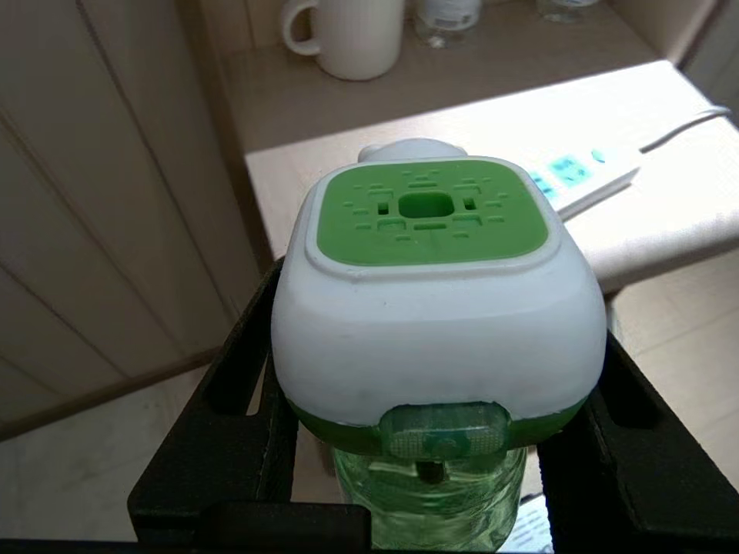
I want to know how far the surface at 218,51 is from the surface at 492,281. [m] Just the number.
0.523
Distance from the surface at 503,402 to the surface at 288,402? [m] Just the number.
0.036
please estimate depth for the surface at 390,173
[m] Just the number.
0.102
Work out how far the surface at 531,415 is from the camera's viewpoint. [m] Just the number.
0.079
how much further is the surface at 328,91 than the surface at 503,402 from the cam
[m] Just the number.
0.425
